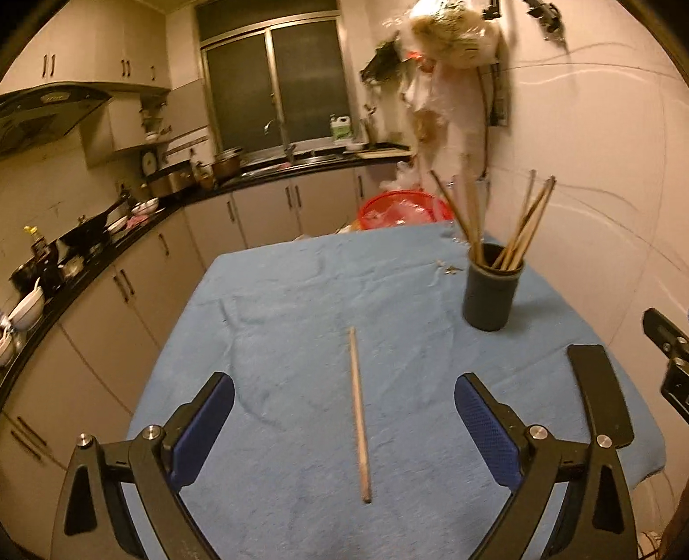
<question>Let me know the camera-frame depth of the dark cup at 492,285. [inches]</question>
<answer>Approximately 11.7 inches.</answer>
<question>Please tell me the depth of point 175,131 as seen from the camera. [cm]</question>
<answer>Roughly 159.4 centimetres from the viewpoint.</answer>
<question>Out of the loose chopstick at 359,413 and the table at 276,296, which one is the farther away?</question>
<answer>The table is the more distant one.</answer>
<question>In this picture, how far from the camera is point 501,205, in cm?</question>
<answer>67.4 centimetres from the camera.</answer>
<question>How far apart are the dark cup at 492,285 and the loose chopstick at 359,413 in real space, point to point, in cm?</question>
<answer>~21.6 centimetres</answer>
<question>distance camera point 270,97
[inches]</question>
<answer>Approximately 65.9 inches.</answer>
